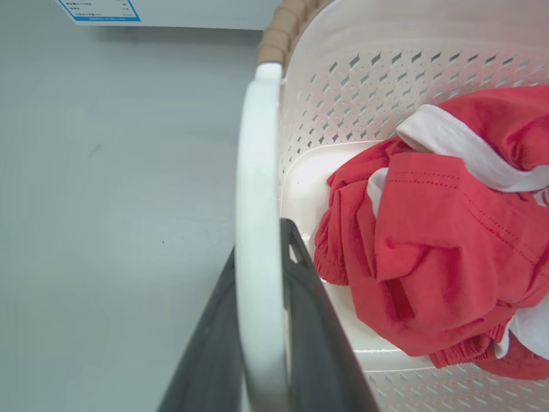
1. How far from the surface at (x=24, y=151) is the surface at (x=368, y=208)?
37 centimetres
2. How far are the surface at (x=445, y=229) and the surface at (x=425, y=52) from each other?
11 centimetres
3. Checking: how far is the surface at (x=470, y=291) from the surface at (x=28, y=191)?
42 centimetres
4. Say the depth of the surface at (x=368, y=208).
18 centimetres
5. Does the surface at (x=470, y=291) fall at a range of less than 30 centimetres from the camera? Return a boolean.
true
6. In this picture, how far from the camera is the surface at (x=24, y=151)?
30 centimetres
7. Which object has the greater depth, the surface at (x=425, y=52) or the surface at (x=28, y=191)?
the surface at (x=28, y=191)
